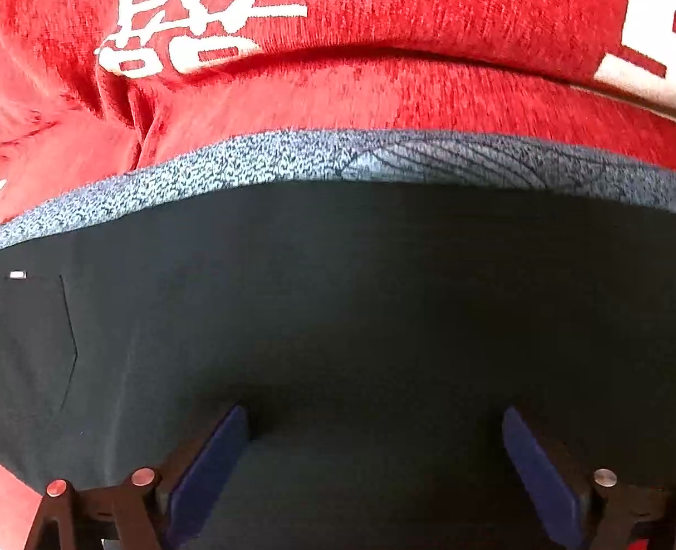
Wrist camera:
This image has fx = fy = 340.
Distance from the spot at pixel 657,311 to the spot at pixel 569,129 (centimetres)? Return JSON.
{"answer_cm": 11.1}
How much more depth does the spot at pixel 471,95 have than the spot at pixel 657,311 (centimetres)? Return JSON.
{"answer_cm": 6.7}
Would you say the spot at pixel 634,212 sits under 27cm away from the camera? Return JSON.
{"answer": true}
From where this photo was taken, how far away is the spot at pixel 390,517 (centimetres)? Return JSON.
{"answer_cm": 9.5}
